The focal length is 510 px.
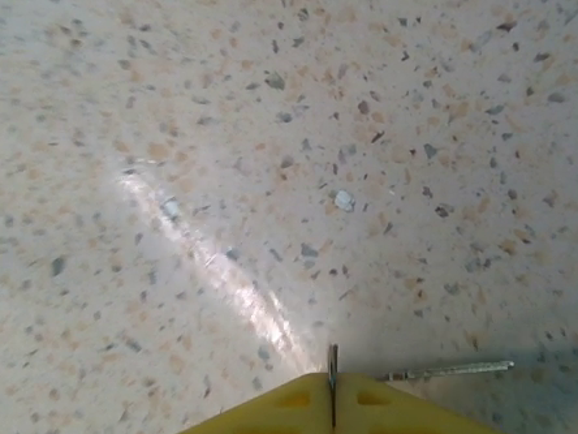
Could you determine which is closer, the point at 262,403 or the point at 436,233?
the point at 262,403

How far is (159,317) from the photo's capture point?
124 mm

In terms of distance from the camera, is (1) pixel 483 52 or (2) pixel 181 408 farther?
(2) pixel 181 408

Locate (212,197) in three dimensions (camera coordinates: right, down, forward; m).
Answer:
(-0.017, -0.004, 0.118)

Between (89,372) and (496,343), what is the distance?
98 mm

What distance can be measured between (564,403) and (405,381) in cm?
3.1

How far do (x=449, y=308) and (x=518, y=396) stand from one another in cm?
2.2

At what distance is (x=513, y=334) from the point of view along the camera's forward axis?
0.323 feet

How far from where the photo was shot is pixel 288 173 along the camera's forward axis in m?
0.11

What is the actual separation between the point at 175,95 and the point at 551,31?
0.08m

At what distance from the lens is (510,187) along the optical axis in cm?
9.7

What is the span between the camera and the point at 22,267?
0.447 ft

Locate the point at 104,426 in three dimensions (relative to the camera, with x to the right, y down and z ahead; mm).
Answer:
(-46, 52, 131)

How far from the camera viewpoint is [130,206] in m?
0.12

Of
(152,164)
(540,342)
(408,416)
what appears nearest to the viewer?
(408,416)

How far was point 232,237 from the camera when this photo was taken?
0.383 ft

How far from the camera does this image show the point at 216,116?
0.382ft

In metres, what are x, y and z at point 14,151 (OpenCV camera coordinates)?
(-0.070, -0.017, 0.135)

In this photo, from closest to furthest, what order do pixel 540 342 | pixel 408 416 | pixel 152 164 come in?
1. pixel 408 416
2. pixel 540 342
3. pixel 152 164

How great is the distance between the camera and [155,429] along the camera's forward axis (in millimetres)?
126

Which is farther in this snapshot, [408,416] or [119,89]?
[119,89]
